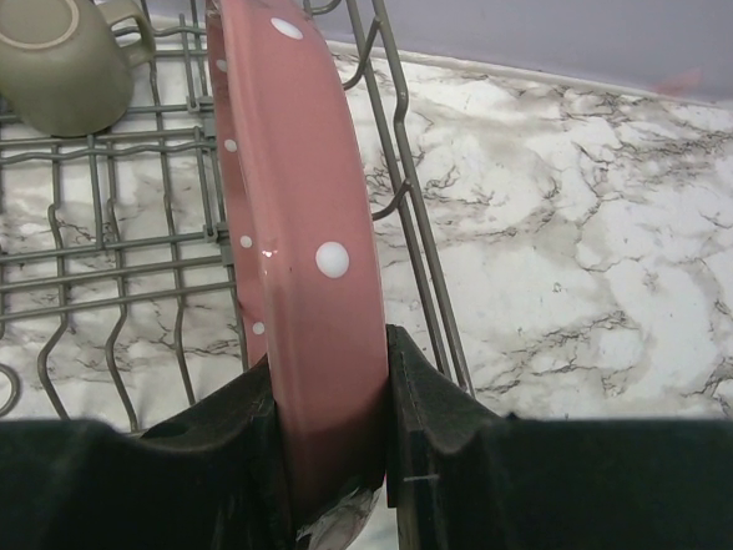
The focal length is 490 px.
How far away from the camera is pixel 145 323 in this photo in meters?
0.27

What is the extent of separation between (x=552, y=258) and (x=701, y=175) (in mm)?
169

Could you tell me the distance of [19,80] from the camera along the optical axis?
9.37 inches

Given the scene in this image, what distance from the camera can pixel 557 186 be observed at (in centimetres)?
35.6

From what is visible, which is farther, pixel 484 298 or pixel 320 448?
pixel 484 298

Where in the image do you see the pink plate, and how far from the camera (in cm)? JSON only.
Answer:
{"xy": [294, 223], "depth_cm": 9.2}

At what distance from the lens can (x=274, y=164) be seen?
0.303 feet

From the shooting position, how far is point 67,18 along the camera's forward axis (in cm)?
23.8

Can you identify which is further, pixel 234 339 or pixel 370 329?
pixel 234 339

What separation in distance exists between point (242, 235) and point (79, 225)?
107mm

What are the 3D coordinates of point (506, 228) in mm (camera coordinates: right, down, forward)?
(96, -32, 335)

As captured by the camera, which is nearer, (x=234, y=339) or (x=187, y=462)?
(x=187, y=462)

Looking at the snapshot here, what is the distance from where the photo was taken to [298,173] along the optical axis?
94 millimetres

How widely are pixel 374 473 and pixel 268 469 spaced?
0.04 metres

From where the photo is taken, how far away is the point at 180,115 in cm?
30.4

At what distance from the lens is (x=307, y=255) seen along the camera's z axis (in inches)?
3.65

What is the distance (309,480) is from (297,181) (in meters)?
0.06

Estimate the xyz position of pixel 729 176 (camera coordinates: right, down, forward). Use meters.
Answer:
(0.302, -0.082, 0.398)
